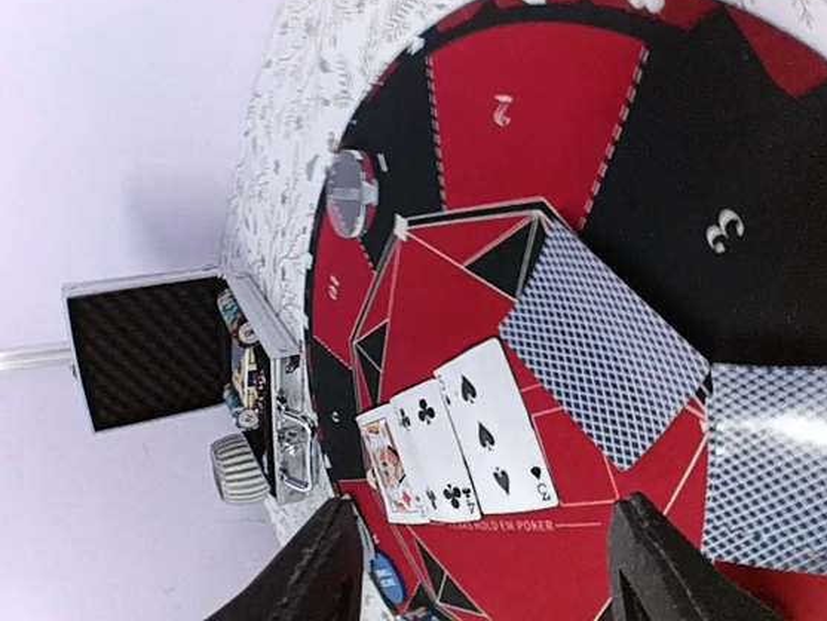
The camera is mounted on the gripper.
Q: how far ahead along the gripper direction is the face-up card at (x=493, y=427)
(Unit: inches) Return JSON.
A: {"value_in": 4.7}
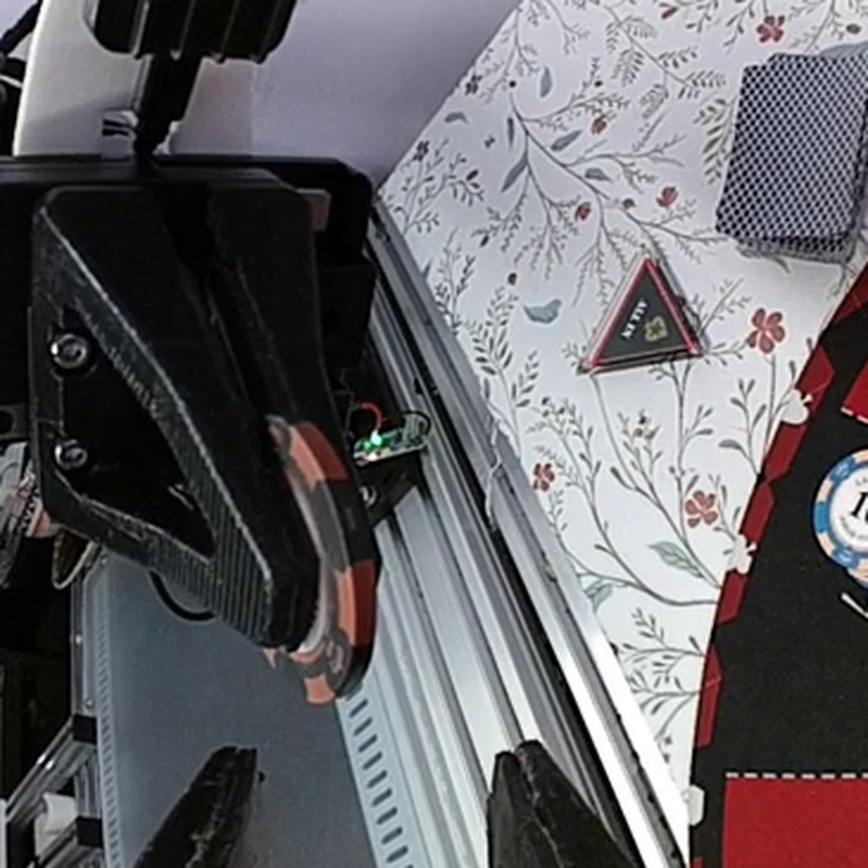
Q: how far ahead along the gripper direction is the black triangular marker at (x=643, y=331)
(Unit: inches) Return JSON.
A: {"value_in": 10.4}
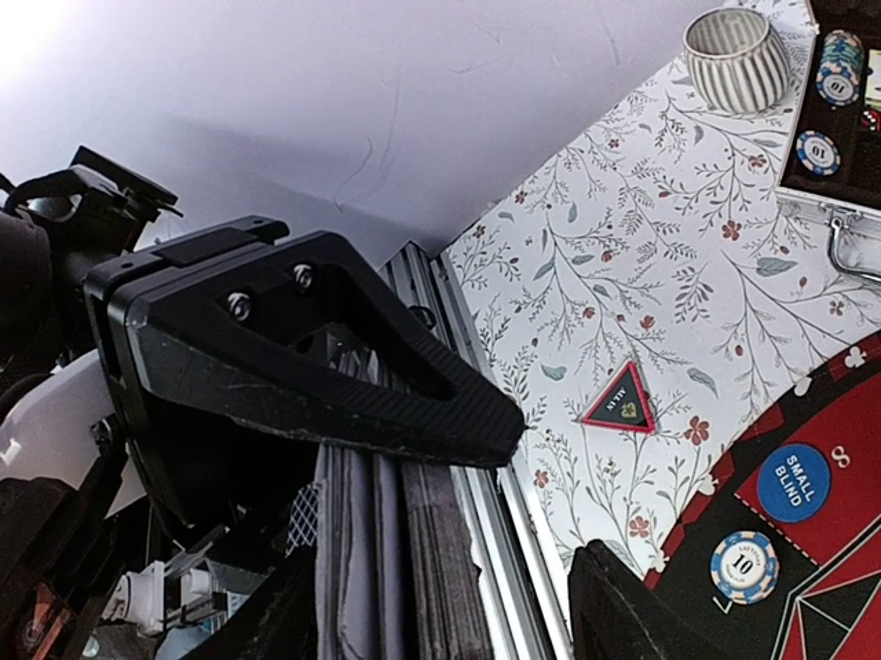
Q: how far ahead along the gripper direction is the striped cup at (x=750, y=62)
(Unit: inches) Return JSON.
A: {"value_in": 11.2}
